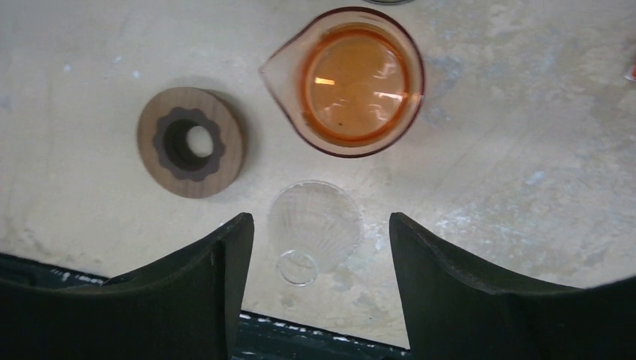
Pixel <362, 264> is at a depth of 32.7 cm.
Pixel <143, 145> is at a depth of 29.3 cm.
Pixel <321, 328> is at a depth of 35.5 cm.
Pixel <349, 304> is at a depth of 34.1 cm.
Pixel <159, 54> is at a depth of 29.6 cm.
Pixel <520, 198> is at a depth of 29.0 cm.
